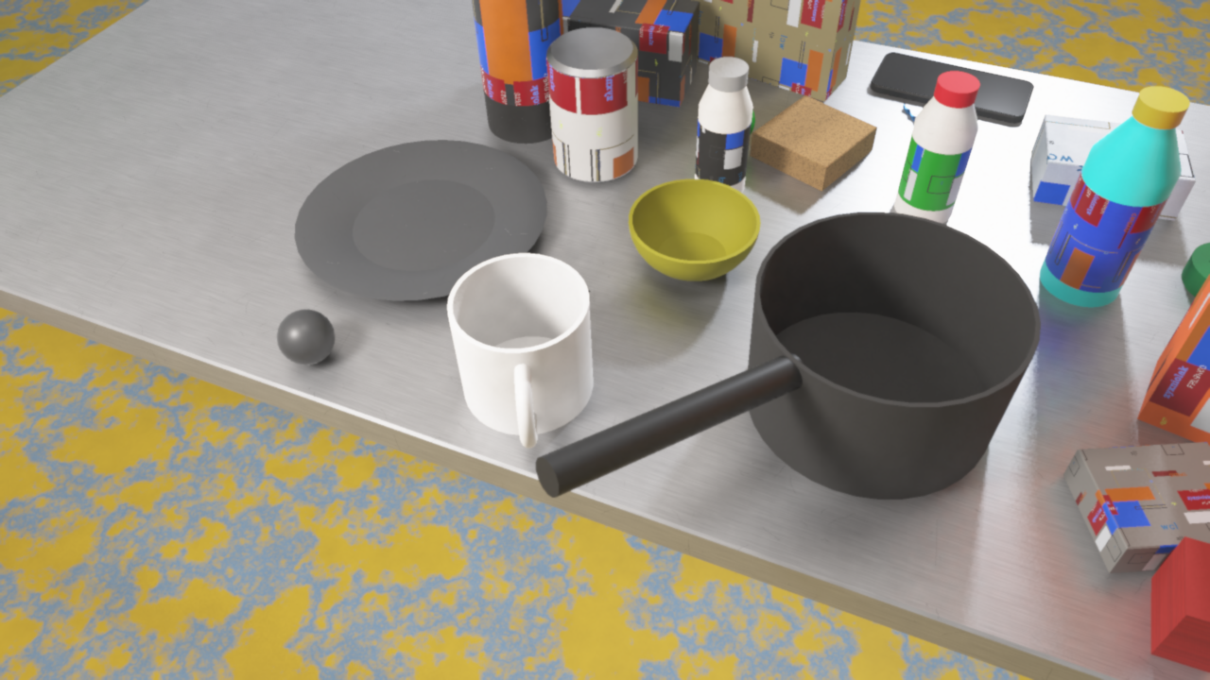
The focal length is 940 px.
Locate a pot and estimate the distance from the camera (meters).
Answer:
(864, 337), 0.681 meters

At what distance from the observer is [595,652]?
1273 mm

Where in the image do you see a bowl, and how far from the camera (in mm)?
(694, 229), 765 mm

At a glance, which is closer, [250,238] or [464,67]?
[250,238]

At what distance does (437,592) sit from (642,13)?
0.854 meters

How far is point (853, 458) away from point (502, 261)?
25.9 cm

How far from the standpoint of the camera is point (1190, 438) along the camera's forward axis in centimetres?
61.5

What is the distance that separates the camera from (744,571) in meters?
0.586

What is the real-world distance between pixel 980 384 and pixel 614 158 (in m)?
0.345

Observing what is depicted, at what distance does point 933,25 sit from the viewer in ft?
7.821

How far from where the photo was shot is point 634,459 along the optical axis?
48.8 centimetres

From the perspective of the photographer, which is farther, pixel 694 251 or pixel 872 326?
pixel 694 251

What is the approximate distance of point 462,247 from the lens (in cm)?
75.8

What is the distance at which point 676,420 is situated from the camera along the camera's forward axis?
0.499 meters

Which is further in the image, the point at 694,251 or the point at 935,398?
the point at 694,251

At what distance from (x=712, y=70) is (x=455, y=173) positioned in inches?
9.50

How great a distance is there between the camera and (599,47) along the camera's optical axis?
0.761 m

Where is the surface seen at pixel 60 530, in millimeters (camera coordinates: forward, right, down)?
(1424, -820, 287)

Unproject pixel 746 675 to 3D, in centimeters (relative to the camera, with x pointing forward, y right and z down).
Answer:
(124.5, 18.6, 44.3)
